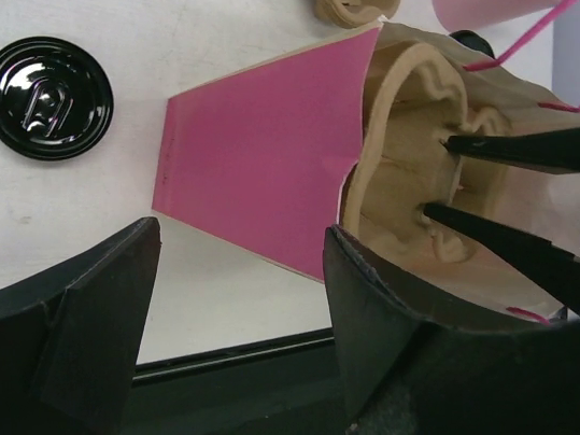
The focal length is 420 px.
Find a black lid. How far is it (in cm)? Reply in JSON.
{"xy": [46, 95], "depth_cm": 31.7}
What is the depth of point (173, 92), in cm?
40.4
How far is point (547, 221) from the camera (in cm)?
26.4
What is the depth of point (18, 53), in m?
0.297
